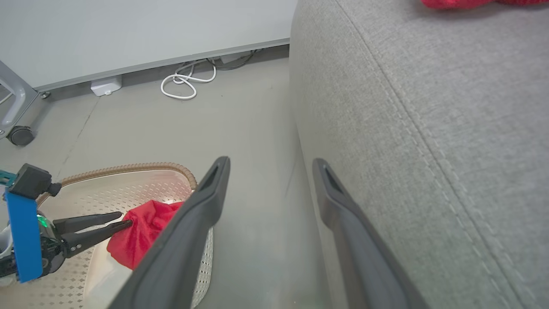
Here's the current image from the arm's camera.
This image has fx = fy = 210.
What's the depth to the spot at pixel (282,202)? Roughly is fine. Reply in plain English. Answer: The spot at pixel (282,202) is at a depth of 18 inches.
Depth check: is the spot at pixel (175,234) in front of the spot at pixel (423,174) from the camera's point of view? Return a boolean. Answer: true
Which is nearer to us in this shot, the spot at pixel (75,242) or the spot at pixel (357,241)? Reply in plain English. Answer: Of the spot at pixel (357,241) and the spot at pixel (75,242), the one nearer the lens is the spot at pixel (357,241).
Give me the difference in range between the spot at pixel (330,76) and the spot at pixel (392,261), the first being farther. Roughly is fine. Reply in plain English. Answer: Taking the spot at pixel (392,261) as the reference, the spot at pixel (330,76) is farther away by 6 inches.
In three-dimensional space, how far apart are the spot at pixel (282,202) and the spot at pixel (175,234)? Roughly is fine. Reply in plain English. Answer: In the real scene, the spot at pixel (282,202) and the spot at pixel (175,234) are separated by 16 inches, point to point.
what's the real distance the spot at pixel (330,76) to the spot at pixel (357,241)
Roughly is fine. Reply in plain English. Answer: The spot at pixel (357,241) lies at a distance from the spot at pixel (330,76) of about 7 inches.
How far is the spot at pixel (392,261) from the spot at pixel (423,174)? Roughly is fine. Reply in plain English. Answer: The 3D distance between the spot at pixel (392,261) and the spot at pixel (423,174) comes to 3 inches.
